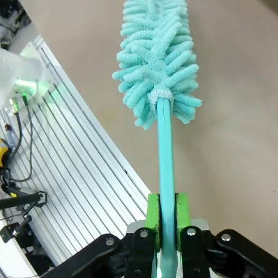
The surface at (216,269) appears at a camera distance of 3.8 inches.
The image puts the surface at (119,10) at a depth of 18.6 inches.
Between the handle at (166,154) and the surface at (256,208), the one lying at greater depth is the surface at (256,208).
The depth at the surface at (274,38) is 13.0 inches.
The segment joining the surface at (21,16) and the handle at (166,154) has a length of 97.3 inches.
